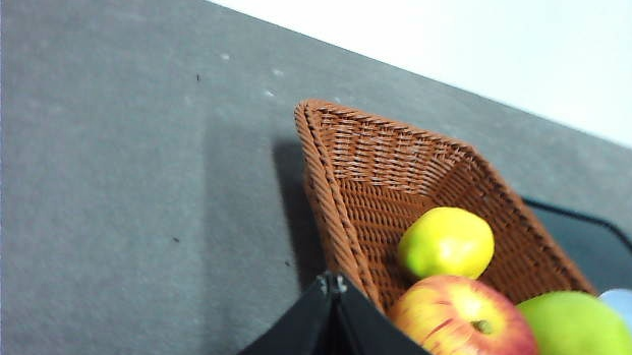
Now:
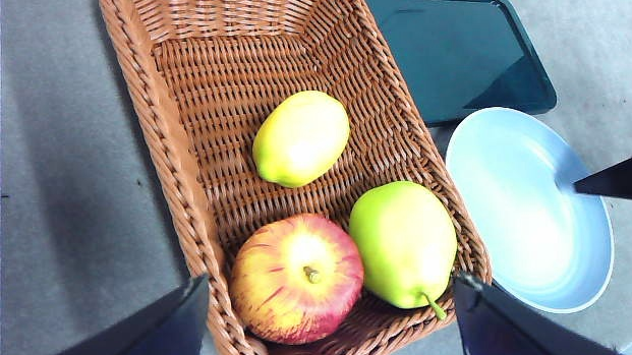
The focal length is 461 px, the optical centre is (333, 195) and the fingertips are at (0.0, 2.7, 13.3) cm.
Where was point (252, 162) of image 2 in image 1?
[394, 266]
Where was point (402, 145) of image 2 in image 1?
[548, 280]
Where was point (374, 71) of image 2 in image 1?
[509, 218]
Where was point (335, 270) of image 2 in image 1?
[507, 326]
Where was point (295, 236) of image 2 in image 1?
[460, 285]
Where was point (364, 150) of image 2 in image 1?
[504, 289]
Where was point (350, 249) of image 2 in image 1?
[521, 314]
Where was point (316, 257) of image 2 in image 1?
[482, 315]
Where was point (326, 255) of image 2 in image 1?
[494, 313]
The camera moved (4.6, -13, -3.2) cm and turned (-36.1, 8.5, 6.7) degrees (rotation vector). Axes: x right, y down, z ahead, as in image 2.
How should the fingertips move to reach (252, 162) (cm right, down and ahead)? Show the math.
Same point in image 1: (394, 266)
Lens distortion: small
With the camera's turn undone = (394, 266) rotated by (36.1, -8.5, -6.7) degrees = (316, -47)
Parallax in y = -47 - 162 = -209 px
Pixels from centre = -47 - 195 = -242 px
Depth = (focal length · move down - pixels from centre · move ahead) / parallax = (461 · (-13) - (-242) · (-3.2)) / (-209) = (-5993 - 774.4) / (-209) = -6767.4 / (-209) = 32.4 cm
Right of the camera = (x - centre x) · depth / focal length = (252 - 333) · 32.4 / 461 = -5.7 cm
Down from the camera = (y - centre y) · depth / focal length = (162 - 195) · 32.4 / 461 = -2.3 cm
Offset = (right, down, depth) - fingertips = (-5.7, -2.3, 32.4) - (0.0, 2.7, 13.3) = (-5.7, -5.0, 19.1) cm
If I closed now, would that point be between the fingertips? no
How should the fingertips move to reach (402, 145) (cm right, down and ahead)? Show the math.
Same point in image 1: (548, 280)
Lens distortion: small
With the camera's turn undone = (548, 280) rotated by (36.1, -8.5, -6.7) degrees = (476, -47)
Parallax in y = -47 - 145 = -192 px
Pixels from centre = -47 - 195 = -242 px
Depth = (focal length · move down - pixels from centre · move ahead) / parallax = (461 · (-13) - (-242) · (-3.2)) / (-192) = (-5993 - 774.4) / (-192) = -6767.4 / (-192) = 35.2 cm
Right of the camera = (x - centre x) · depth / focal length = (402 - 333) · 35.2 / 461 = 5.3 cm
Down from the camera = (y - centre y) · depth / focal length = (145 - 195) · 35.2 / 461 = -3.8 cm
Offset = (right, down, depth) - fingertips = (5.3, -3.8, 35.2) - (0.0, 2.7, 13.3) = (5.3, -6.5, 21.9) cm
If I closed now, would that point be between the fingertips? no
